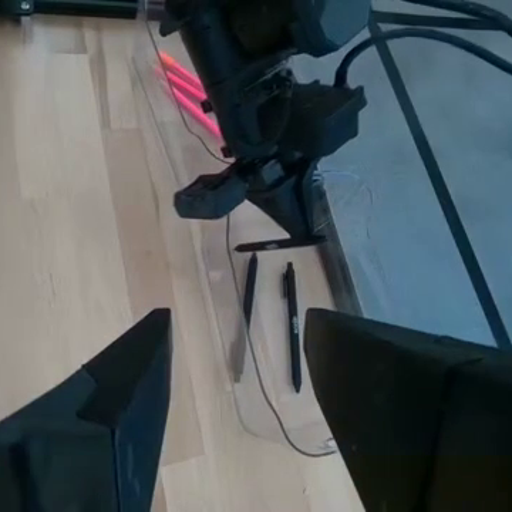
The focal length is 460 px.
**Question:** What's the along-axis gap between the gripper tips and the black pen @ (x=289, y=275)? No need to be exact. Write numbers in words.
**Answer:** Four hundred five millimetres

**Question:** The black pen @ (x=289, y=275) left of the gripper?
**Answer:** No

